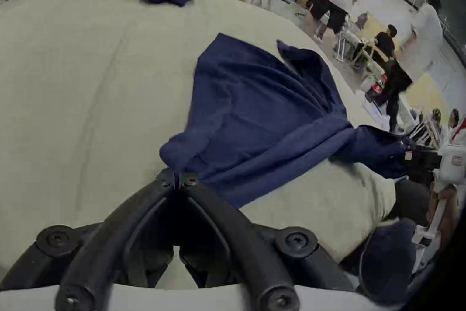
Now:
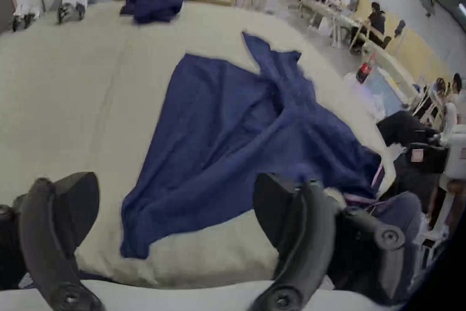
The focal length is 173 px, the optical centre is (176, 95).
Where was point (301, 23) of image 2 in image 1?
[308, 31]
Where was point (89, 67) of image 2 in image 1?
[85, 42]
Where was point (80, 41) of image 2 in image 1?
[78, 13]
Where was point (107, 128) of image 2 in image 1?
[101, 126]
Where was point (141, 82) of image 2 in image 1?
[150, 67]
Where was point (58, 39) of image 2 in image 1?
[53, 10]
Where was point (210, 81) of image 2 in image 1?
[235, 77]
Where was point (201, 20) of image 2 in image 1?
[216, 9]
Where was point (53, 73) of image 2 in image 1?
[41, 46]
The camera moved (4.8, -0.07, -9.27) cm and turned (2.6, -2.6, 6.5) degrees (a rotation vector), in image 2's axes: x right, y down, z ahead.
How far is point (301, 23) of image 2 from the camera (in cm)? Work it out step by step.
Match in image 1: (308, 31)
Lens distortion: too large to triangulate
Estimated depth ~ 318.5 cm
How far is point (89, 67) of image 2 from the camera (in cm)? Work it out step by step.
Match in image 1: (85, 42)
Lens distortion: too large to triangulate
Estimated depth ~ 47.7 cm
